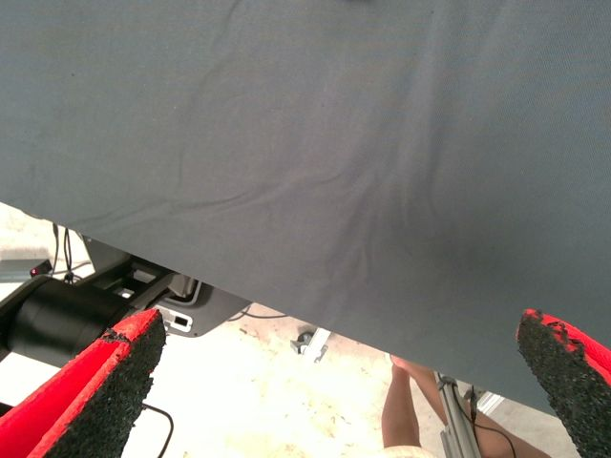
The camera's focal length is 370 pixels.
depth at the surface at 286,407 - 151.4 cm
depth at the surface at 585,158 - 25.4 cm
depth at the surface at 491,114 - 25.1 cm
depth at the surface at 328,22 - 24.1 cm
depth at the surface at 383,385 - 142.3 cm
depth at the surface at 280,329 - 136.7 cm
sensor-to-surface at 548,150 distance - 25.5 cm
